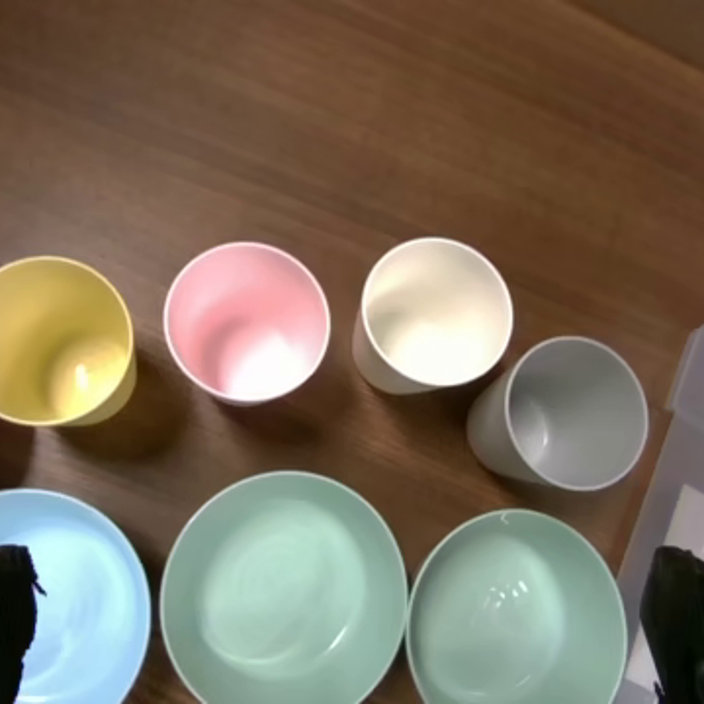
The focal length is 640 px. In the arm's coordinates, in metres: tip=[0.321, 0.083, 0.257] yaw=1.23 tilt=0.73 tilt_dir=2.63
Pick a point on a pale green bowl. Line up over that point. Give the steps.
Pale green bowl: pixel (284, 595)
Spot straight below the gripper: (264, 538)
Offset right in the image ~ 0.012 m
Offset up in the image ~ -0.031 m
Image right, in the arm's axes = (cos(yaw), sin(yaw)) = (cos(1.23), sin(1.23)) = (0.334, 0.942)
Image up, in the arm's axes = (-sin(yaw), cos(yaw)) = (-0.942, 0.334)
Move = offset right * image right + offset up * image up = 0.012 * (0.334, 0.942) + (-0.031) * (-0.942, 0.334) = (0.033, 0.001) m
Target = tip + move = (0.321, 0.083) + (0.033, 0.001) = (0.354, 0.084) m
Distance to move = sqrt(0.033**2 + 0.001**2) = 0.033 m
Lined up to begin with (within 0.02 m)? 0.033 >= 0.02, so no
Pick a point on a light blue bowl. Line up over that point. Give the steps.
Light blue bowl: pixel (88, 652)
Spot straight below the gripper: (264, 538)
Offset right in the image ~ -0.087 m
Offset up in the image ~ -0.059 m
Image right, in the arm's axes = (cos(yaw), sin(yaw)) = (cos(1.23), sin(1.23)) = (0.334, 0.942)
Image up, in the arm's axes = (-sin(yaw), cos(yaw)) = (-0.942, 0.334)
Move = offset right * image right + offset up * image up = -0.087 * (0.334, 0.942) + (-0.059) * (-0.942, 0.334) = (0.027, -0.102) m
Target = tip + move = (0.321, 0.083) + (0.027, -0.102) = (0.348, -0.019) m
Distance to move = sqrt(0.027**2 + (-0.102)**2) = 0.106 m
Lined up to begin with (within 0.02 m)? 0.106 >= 0.02, so no
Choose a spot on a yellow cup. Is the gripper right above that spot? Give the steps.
Yellow cup: pixel (44, 329)
Spot straight below the gripper: (264, 538)
Offset right in the image ~ -0.122 m
Offset up in the image ~ 0.105 m
Image right, in the arm's axes = (cos(yaw), sin(yaw)) = (cos(1.23), sin(1.23)) = (0.334, 0.942)
Image up, in the arm's axes = (-sin(yaw), cos(yaw)) = (-0.942, 0.334)
Move = offset right * image right + offset up * image up = -0.122 * (0.334, 0.942) + 0.105 * (-0.942, 0.334) = (-0.140, -0.080) m
Target = tip + move = (0.321, 0.083) + (-0.140, -0.080) = (0.181, 0.003) m
Distance to move = sqrt((-0.140)**2 + (-0.080)**2) = 0.161 m
Lined up (within 0.02 m)? 0.161 >= 0.02, so no
